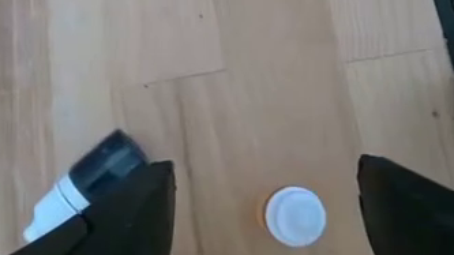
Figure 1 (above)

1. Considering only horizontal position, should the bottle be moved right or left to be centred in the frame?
right
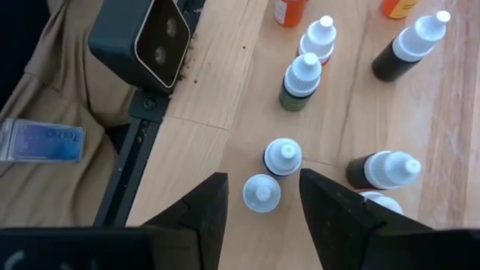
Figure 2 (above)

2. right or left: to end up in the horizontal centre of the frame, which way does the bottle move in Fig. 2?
left
